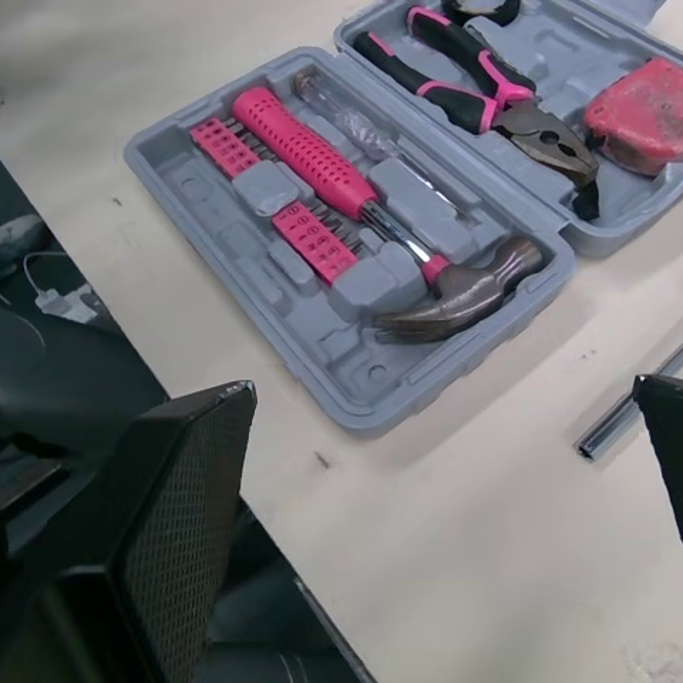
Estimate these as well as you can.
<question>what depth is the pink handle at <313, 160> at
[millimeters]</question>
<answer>Looks like 267mm.</answer>
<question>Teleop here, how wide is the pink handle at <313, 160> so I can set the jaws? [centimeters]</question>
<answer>2.0cm, roughly.</answer>
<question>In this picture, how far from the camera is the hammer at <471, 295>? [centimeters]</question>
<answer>Looks like 22.6cm.</answer>
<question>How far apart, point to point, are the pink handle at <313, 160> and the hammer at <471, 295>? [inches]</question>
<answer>About 4.1in apart.</answer>
